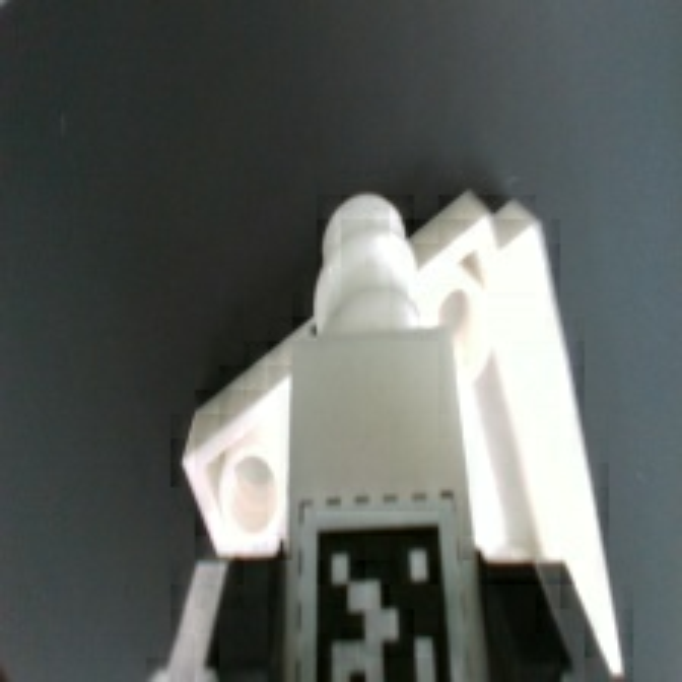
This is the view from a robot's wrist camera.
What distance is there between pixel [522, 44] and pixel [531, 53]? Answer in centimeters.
0.6
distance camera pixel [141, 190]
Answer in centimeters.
24.0
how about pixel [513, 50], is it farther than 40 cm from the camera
no
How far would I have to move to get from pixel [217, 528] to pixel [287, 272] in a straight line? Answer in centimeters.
8.3
